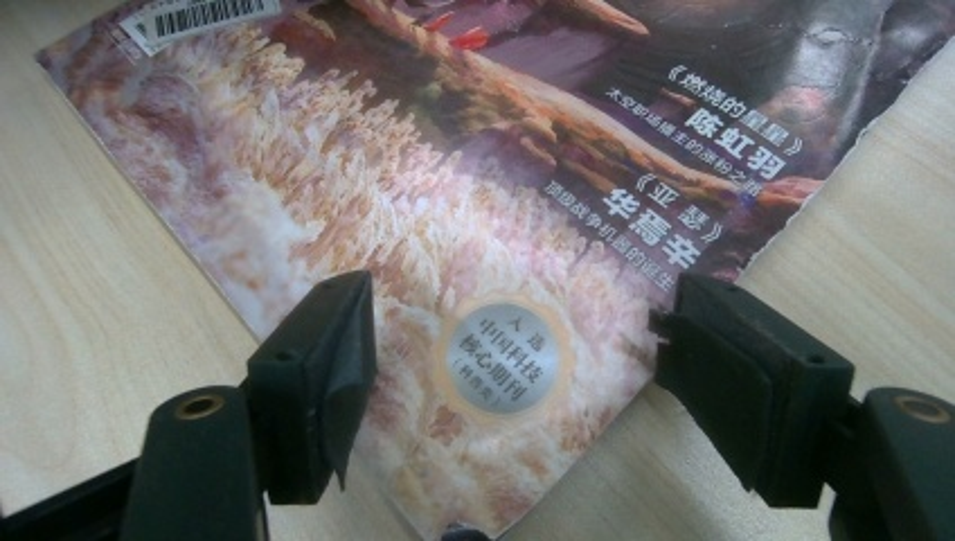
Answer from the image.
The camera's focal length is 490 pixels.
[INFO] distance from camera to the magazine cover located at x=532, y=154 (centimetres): 12.4
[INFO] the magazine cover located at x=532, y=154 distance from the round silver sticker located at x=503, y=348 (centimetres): 5.1
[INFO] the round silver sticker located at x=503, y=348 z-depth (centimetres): 10.5
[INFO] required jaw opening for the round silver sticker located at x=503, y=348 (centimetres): 2.3
